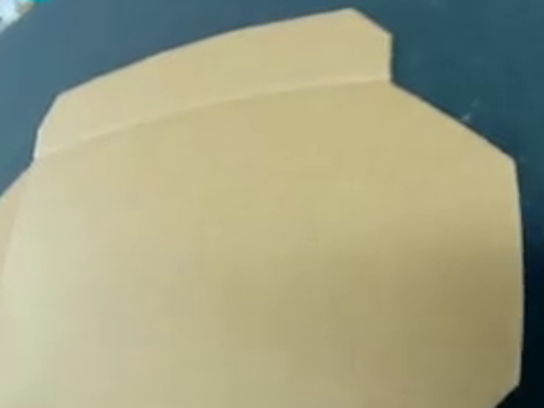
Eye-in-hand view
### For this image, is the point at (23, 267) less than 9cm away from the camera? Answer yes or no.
No.

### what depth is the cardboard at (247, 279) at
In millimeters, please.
128mm.

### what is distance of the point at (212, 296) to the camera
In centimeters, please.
13.1cm.

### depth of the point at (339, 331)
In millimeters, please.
109mm.

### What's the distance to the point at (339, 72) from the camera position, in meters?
0.154m.

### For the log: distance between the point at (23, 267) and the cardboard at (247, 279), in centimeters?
12.6cm.

